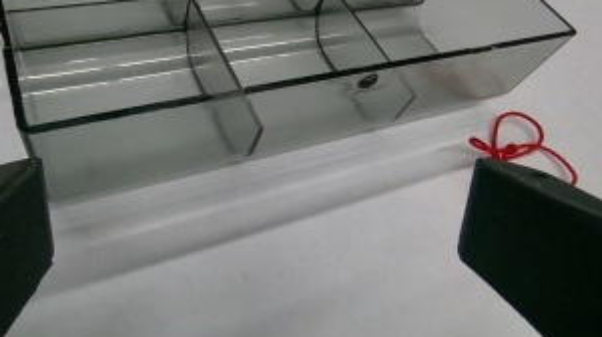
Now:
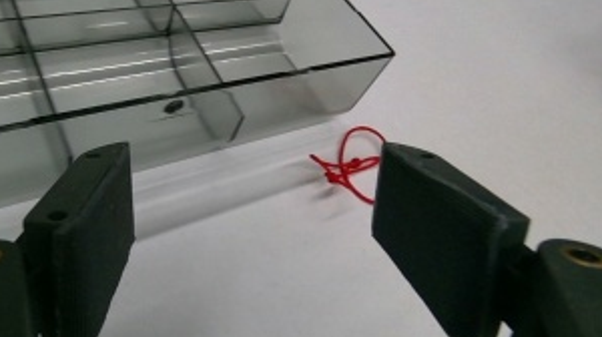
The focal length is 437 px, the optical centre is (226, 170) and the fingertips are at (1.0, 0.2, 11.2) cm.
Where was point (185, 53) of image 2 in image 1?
[335, 33]
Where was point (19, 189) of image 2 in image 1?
[192, 162]
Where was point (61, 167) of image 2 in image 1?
[228, 143]
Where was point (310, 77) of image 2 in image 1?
[482, 56]
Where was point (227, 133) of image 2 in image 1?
[391, 113]
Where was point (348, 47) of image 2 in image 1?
[509, 27]
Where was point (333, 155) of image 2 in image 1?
[487, 141]
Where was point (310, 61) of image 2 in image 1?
[459, 42]
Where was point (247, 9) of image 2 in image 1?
out of view
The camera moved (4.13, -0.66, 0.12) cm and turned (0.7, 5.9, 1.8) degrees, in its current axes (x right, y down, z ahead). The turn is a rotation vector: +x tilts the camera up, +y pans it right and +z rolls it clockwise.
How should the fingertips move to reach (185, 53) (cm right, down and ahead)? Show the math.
Match in image 1: (335, 33)
Lens distortion: small
With the camera's turn undone = (335, 33) rotated by (-0.7, -5.9, -1.8) degrees = (284, 39)
Shift in x = 284 - 185 = 99 px
Pixels from centre = 284 - 226 = 58 px
Depth = (focal length × move right - pixels from centre × move ahead) / shift = (437 × 4.13 - 58 × 0.12) / 99 = (1804.81 - 6.96) / 99 = 1797.85 / 99 = 18.2 cm
Right of the camera = (x - centre x) × depth / focal length = (185 - 226) × 18.2 / 437 = -1.7 cm
Down from the camera = (y - centre y) × depth / focal length = (53 - 170) × 18.2 / 437 = -4.9 cm
From the fingertips = (right, down, depth) - fingertips = (-1.7, -4.9, 18.2) - (1.0, 0.2, 11.2) = (-2.7, -5.1, 7.0) cm
Between the fingers? no
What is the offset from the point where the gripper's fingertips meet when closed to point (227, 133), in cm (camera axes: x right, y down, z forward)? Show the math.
Match in image 1: (391, 113)
Lens distortion: small
With the camera's turn undone = (391, 113) rotated by (-0.7, -5.9, -1.8) degrees = (339, 116)
Shift in x = 339 - 227 = 112 px
Pixels from centre = 339 - 226 = 113 px
Depth = (focal length × move right - pixels from centre × move ahead) / shift = (437 × 4.13 - 113 × 0.12) / 112 = (1804.81 - 13.56) / 112 = 1791.25 / 112 = 16.0 cm
Right of the camera = (x - centre x) × depth / focal length = (227 - 226) × 16.0 / 437 = 0.0 cm
Down from the camera = (y - centre y) × depth / focal length = (133 - 170) × 16.0 / 437 = -1.4 cm
From the fingertips = (right, down, depth) - fingertips = (0.0, -1.4, 16.0) - (1.0, 0.2, 11.2) = (-1.0, -1.6, 4.8) cm
Between the fingers? no
